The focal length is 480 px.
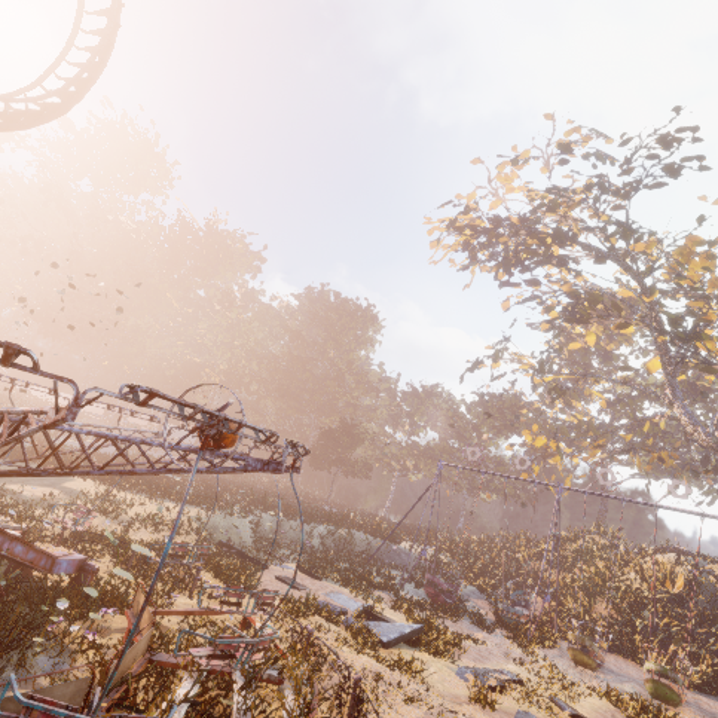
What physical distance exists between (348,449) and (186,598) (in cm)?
3743

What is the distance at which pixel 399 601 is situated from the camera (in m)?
18.9

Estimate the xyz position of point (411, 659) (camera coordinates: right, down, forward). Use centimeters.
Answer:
(129, 756, 1251)

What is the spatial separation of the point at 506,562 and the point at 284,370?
35.3 metres

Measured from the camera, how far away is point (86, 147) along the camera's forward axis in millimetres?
60148

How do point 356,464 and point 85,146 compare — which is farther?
point 85,146

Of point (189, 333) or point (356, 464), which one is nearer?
point (356, 464)

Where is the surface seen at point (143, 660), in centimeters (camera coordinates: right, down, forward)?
(-307, 426, 688)

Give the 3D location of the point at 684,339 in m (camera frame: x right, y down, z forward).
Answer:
(16.06, -1.02, 24.07)

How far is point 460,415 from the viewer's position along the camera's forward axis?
5937cm

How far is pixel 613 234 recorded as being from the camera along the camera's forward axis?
26.2 meters

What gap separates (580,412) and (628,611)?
27359 millimetres

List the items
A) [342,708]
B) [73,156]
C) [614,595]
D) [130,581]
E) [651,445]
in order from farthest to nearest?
[73,156]
[651,445]
[614,595]
[130,581]
[342,708]

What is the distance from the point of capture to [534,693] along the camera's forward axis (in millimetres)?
13399

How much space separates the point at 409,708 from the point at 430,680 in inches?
128

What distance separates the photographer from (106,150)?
61426 mm

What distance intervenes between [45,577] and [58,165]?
68690 mm

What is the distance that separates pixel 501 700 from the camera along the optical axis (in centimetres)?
1224

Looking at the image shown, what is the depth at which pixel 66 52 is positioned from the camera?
18394mm

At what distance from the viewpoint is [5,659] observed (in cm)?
697

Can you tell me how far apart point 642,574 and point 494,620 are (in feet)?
33.6

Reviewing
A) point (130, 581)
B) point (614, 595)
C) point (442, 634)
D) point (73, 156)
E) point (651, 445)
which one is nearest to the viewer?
point (130, 581)

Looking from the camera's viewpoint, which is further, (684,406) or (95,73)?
(684,406)
